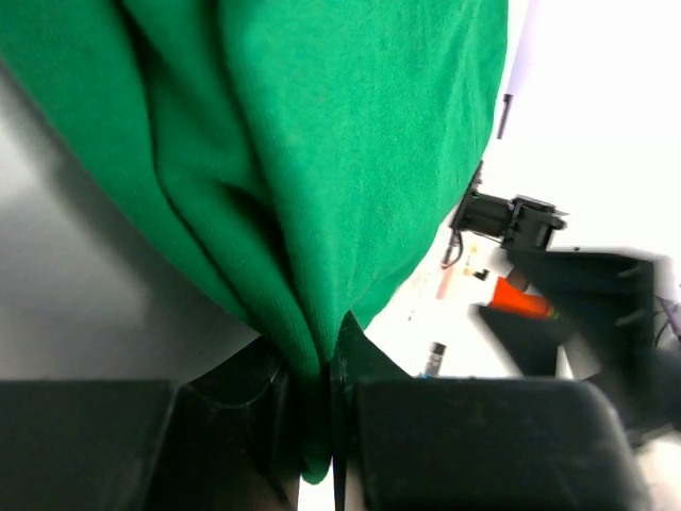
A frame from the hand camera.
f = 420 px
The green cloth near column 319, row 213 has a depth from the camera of 9.5cm.
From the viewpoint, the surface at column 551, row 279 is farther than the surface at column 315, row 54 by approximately 16.7cm.
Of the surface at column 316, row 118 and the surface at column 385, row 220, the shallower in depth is the surface at column 316, row 118.
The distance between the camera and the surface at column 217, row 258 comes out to 8.9cm.
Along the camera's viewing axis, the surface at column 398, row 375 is 8.2cm out.
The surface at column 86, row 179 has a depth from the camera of 6.9cm.
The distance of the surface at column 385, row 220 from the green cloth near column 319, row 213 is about 5.6cm.
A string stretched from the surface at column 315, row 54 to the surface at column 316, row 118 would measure 1.3cm.
